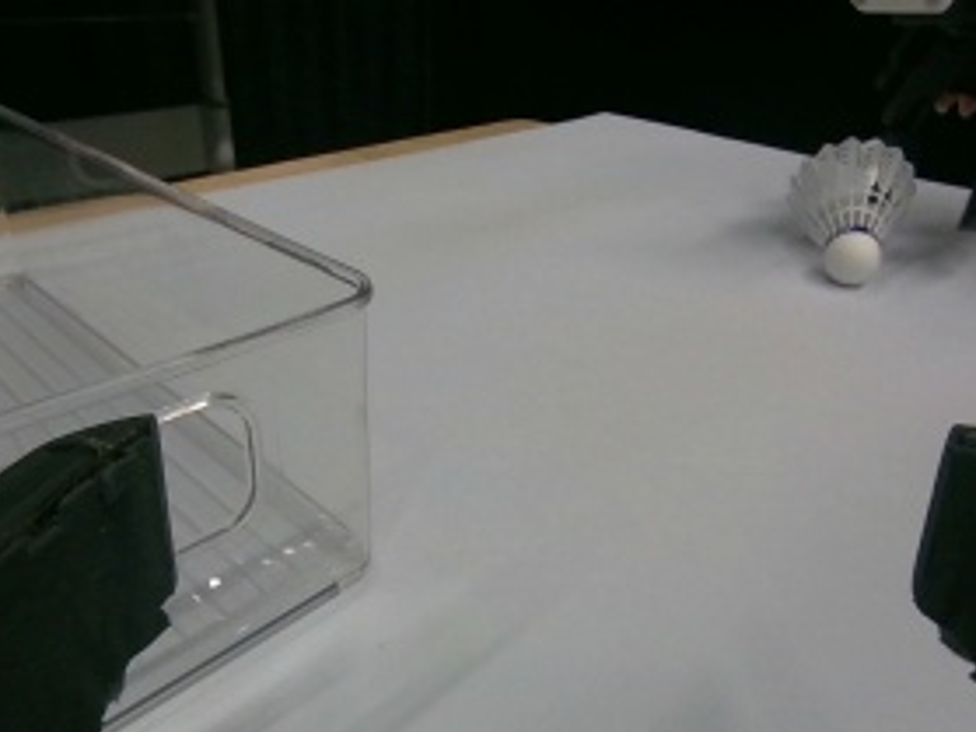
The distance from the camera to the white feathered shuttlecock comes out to 39.1 centimetres.
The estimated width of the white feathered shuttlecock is 5.9 centimetres.
